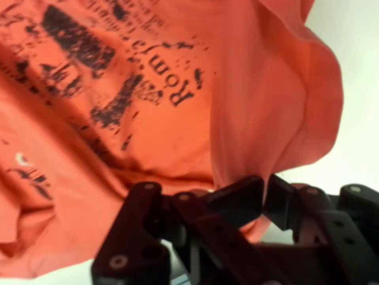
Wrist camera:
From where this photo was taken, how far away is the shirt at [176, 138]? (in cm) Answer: around 26.5 cm
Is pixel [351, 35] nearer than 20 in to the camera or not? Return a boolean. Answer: true
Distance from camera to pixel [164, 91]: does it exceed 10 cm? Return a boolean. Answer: true
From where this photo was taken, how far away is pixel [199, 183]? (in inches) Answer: around 11.2 in
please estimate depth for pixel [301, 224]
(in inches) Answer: around 3.9 in
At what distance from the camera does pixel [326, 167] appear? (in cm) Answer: around 28.9 cm
